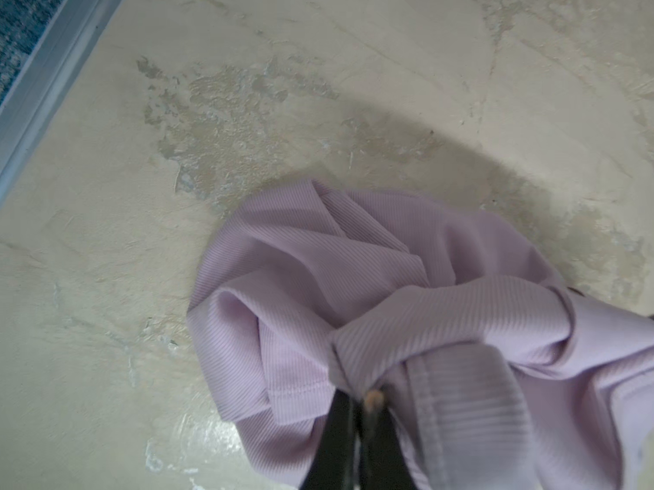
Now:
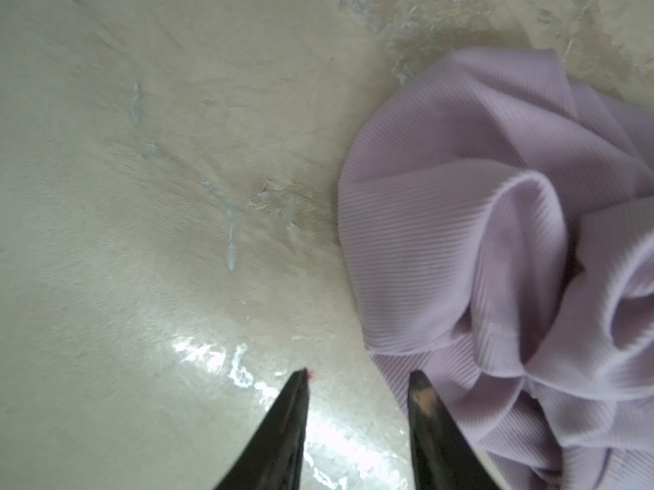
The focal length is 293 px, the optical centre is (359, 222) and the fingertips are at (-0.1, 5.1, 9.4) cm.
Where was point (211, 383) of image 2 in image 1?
[133, 473]
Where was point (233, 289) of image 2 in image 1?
[138, 400]
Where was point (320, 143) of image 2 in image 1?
[180, 282]
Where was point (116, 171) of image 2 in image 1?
[50, 342]
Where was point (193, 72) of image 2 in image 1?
[88, 265]
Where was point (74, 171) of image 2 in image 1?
[24, 350]
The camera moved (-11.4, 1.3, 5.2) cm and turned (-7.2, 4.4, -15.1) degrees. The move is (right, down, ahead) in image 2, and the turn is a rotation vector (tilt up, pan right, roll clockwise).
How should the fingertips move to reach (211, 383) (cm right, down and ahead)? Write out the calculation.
In image 1: (133, 473)
Lens distortion: small
With the camera's turn undone = (133, 473) rotated by (7.2, -4.4, 15.1) degrees = (62, 363)
Disparity in x = 62 - 211 = -149 px
Pixels from centre = 62 - 359 = -297 px
Depth = (focal length * move right - pixels from centre * move ahead) / disparity = (293 * (-11.4) - (-297) * 5.2) / (-149) = (-3340.2 - (-1544.4)) / (-149) = -1795.8 / (-149) = 12.1 cm
Right of the camera: about -6.1 cm
Down from the camera: about 6.2 cm
From the fingertips = (right, down, depth) - fingertips = (-6.1, 6.2, 12.1) - (-0.1, 5.1, 9.4) = (-6.0, 1.1, 2.7) cm
Between the fingers? no
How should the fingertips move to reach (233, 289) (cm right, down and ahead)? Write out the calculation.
In image 1: (138, 400)
Lens distortion: small
With the camera's turn undone = (138, 400) rotated by (7.2, -4.4, 15.1) degrees = (79, 298)
Disparity in x = 79 - 233 = -154 px
Pixels from centre = 79 - 359 = -280 px
Depth = (focal length * move right - pixels from centre * move ahead) / disparity = (293 * (-11.4) - (-280) * 5.2) / (-154) = (-3340.2 - (-1456)) / (-154) = -1884.2 / (-154) = 12.2 cm
Right of the camera: about -5.3 cm
Down from the camera: about 2.6 cm
From the fingertips = (right, down, depth) - fingertips = (-5.3, 2.6, 12.2) - (-0.1, 5.1, 9.4) = (-5.2, -2.5, 2.8) cm
Between the fingers? no
